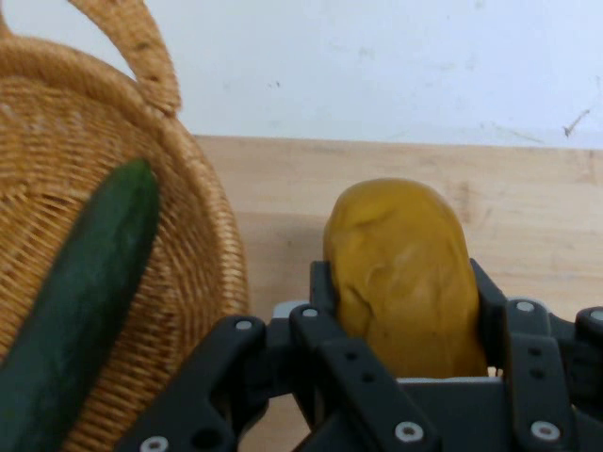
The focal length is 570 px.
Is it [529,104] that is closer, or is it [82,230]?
[82,230]

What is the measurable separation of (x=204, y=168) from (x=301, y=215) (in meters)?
0.083

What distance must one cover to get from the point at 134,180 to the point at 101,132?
0.138 feet

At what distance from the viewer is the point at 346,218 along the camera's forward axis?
7.22 inches

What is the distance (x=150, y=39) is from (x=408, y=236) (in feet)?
0.395

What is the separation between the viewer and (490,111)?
323 mm

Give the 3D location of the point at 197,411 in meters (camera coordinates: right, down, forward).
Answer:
(-0.019, 0.035, 0.107)

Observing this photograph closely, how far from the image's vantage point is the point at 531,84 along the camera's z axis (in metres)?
0.324

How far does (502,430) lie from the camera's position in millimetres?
103

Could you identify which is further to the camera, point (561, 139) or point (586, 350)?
point (561, 139)

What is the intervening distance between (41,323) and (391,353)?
0.490 ft

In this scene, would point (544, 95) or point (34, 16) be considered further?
point (34, 16)

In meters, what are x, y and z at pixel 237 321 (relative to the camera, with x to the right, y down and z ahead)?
(-0.016, 0.024, 0.145)

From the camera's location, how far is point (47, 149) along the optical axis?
29.8cm

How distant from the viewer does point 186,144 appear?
223mm

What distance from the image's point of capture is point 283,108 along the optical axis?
13.09 inches

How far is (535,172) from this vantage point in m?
0.289

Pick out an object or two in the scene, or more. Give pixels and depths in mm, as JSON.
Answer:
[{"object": "yellow-brown potato", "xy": [403, 273], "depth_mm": 165}, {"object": "dark green cucumber", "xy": [81, 301], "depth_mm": 236}]
